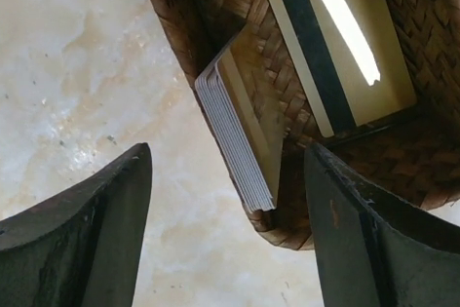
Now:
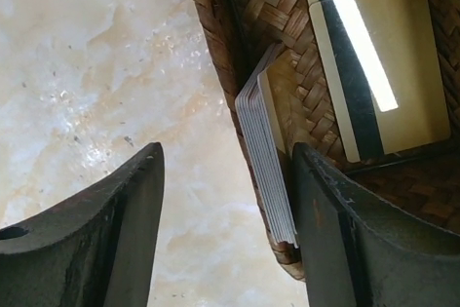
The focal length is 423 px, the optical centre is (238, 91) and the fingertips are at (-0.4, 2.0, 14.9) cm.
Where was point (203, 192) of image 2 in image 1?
[187, 182]
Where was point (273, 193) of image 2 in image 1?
[242, 164]
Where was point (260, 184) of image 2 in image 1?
[226, 155]
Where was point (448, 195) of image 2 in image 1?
[416, 156]
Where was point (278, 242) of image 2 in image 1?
[253, 210]
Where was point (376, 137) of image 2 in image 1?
[347, 111]
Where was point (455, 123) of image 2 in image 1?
[418, 88]
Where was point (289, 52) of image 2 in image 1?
[254, 38]
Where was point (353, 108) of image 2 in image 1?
[321, 85]
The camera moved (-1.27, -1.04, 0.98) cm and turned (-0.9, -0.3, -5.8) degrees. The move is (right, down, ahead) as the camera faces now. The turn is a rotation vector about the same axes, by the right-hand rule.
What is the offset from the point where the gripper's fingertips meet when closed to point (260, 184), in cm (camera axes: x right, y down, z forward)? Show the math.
Same point in image 1: (226, 155)
Lens distortion: small
With the camera's turn undone = (226, 155) rotated by (0.9, 0.3, 5.8) degrees = (222, 147)
Parallax in x = 222 - 260 = -38 px
Pixels from centre = 222 - 238 = -16 px
Depth = (focal length · move right - pixels from centre · move ahead) / parallax = (423 · (-1.27) - (-16) · 0.98) / (-38) = (-537.21 - (-15.68)) / (-38) = -521.53 / (-38) = 13.7 cm
Right of the camera = (x - centre x) · depth / focal length = (260 - 238) · 13.7 / 423 = 0.7 cm
Down from the camera = (y - centre y) · depth / focal length = (184 - 91) · 13.7 / 423 = 3.0 cm
Offset = (right, down, depth) - fingertips = (0.7, 3.0, 13.7) - (-0.4, 2.0, 14.9) = (1.1, 1.0, -1.2) cm
Between the fingers? yes
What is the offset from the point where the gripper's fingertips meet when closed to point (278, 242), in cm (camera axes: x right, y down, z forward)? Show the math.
Same point in image 1: (253, 210)
Lens distortion: small
With the camera's turn undone = (253, 210) rotated by (0.9, 0.3, 5.8) degrees = (243, 204)
Parallax in y = 204 - 242 = -38 px
Pixels from centre = 204 - 91 = 113 px
Depth = (focal length · move down - pixels from centre · move ahead) / parallax = (423 · (-1.04) - 113 · 0.98) / (-38) = (-439.92 - 110.74) / (-38) = -550.66 / (-38) = 14.5 cm
Right of the camera = (x - centre x) · depth / focal length = (278 - 238) · 14.5 / 423 = 1.4 cm
Down from the camera = (y - centre y) · depth / focal length = (242 - 91) · 14.5 / 423 = 5.2 cm
Offset = (right, down, depth) - fingertips = (1.4, 5.2, 14.5) - (-0.4, 2.0, 14.9) = (1.8, 3.2, -0.4) cm
Between the fingers? maybe
